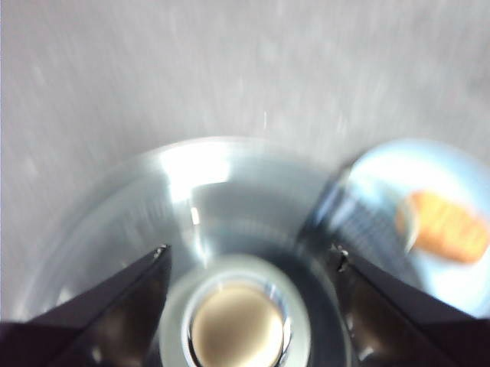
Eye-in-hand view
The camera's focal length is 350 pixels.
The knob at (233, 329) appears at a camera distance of 14.3 centimeters.
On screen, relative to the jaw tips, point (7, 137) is higher.
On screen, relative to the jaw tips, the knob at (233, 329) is lower.
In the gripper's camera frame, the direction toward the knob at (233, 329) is down.
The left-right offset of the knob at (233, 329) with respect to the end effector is 0.7 centimeters to the left.
